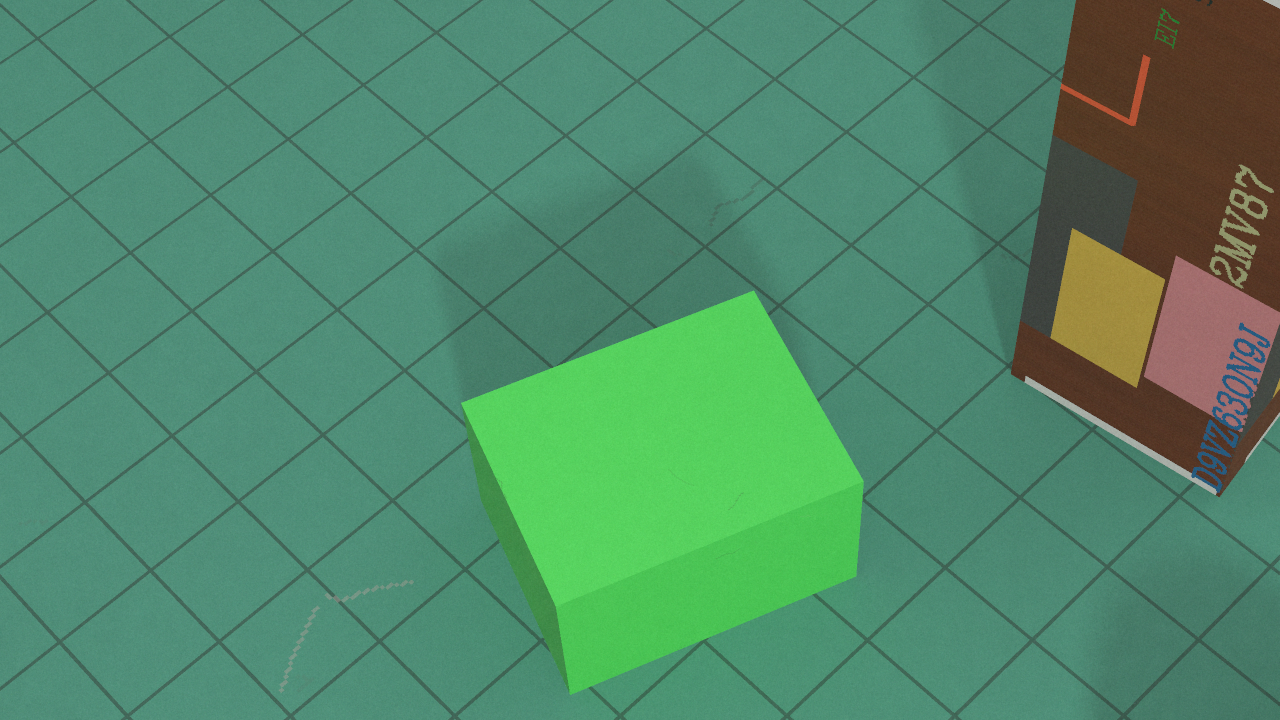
Q: Measure the block at (x=665, y=489) to point (x=295, y=554), straight line.
A: Straight line: 6.1 centimeters.
Q: please estimate depth for point (x=1134, y=604)
A: The depth is 31.0 centimeters.
Q: The block at (x=665, y=489) is less than 70 centimeters from camera, true?
A: Yes
Q: Give me the range from the camera to point (x=295, y=554).
A: It's roughly 32.0 centimeters from the lens.
Q: If I'm looking through this camera, how far away is point (x=657, y=281)?
A: 34.4 centimeters, roughly.
